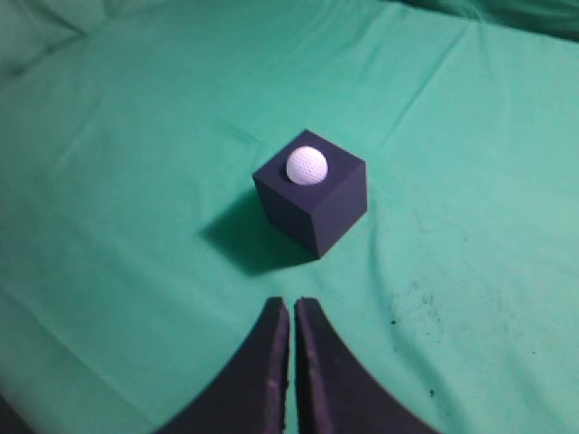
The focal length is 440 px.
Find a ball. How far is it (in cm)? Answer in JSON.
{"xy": [307, 165], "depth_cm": 41.2}
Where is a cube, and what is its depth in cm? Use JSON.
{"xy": [321, 203], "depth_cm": 40.0}
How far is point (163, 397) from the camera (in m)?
0.398
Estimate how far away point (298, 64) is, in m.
0.667
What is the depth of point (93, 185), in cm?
58.5
